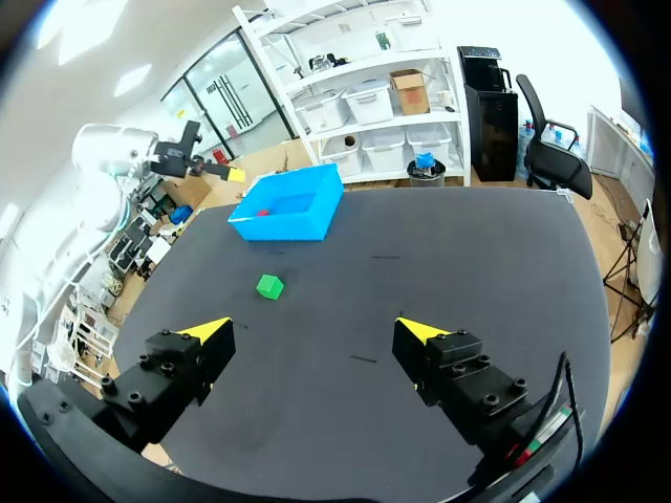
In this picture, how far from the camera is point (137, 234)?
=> 2135 millimetres
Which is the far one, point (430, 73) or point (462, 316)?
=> Point (430, 73)
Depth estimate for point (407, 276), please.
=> 301 millimetres
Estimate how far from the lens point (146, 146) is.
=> 275 millimetres
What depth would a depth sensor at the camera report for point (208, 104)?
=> 3134 millimetres
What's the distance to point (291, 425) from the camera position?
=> 209 millimetres
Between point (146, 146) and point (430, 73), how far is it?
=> 1781 millimetres
